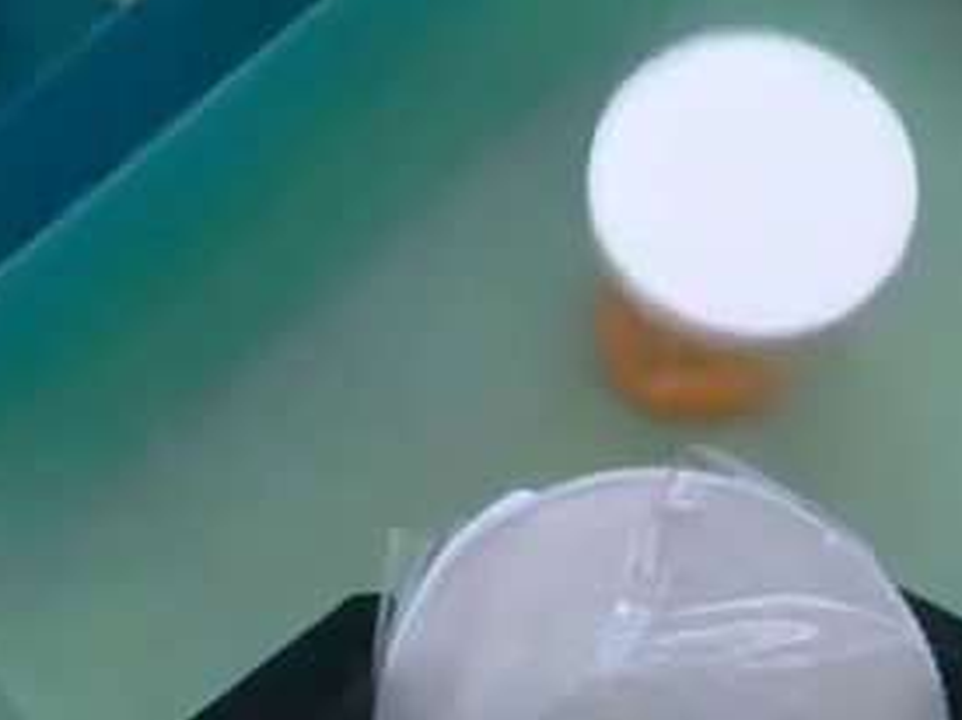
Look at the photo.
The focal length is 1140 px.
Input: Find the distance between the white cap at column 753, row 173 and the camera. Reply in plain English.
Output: The white cap at column 753, row 173 appears at a camera distance of 155 millimetres.
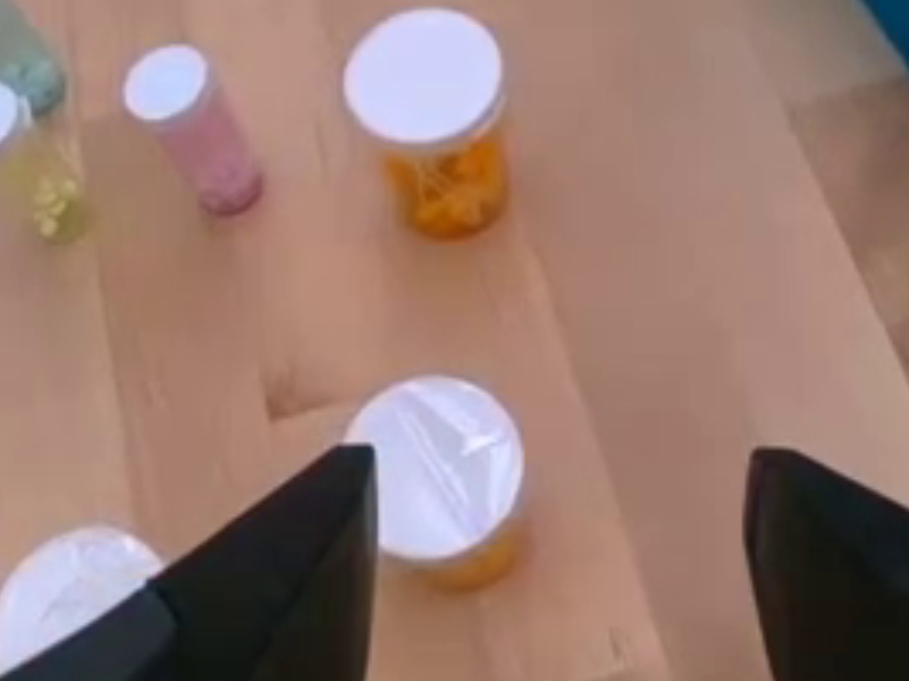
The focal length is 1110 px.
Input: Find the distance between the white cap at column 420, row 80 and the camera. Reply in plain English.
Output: The white cap at column 420, row 80 appears at a camera distance of 311 millimetres.
